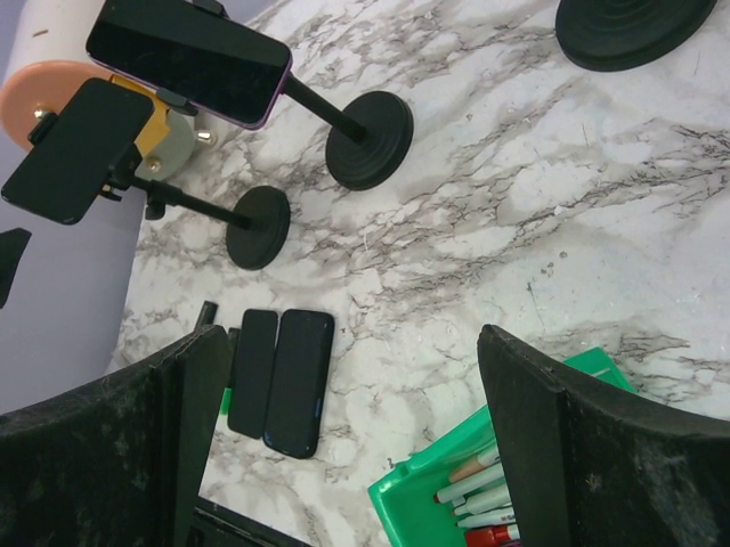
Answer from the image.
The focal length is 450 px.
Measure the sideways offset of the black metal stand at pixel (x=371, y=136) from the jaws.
That's 1.1 cm to the right.

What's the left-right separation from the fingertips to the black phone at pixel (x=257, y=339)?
Just about 12.5 cm to the left.

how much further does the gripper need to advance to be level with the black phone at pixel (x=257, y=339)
About 20.5 cm, forward only.

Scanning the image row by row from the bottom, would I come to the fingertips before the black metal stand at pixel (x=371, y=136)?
Yes.

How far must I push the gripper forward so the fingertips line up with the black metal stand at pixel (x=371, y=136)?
Around 34.1 cm to go.

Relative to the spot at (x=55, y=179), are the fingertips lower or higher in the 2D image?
The fingertips are lower in the 2D image.

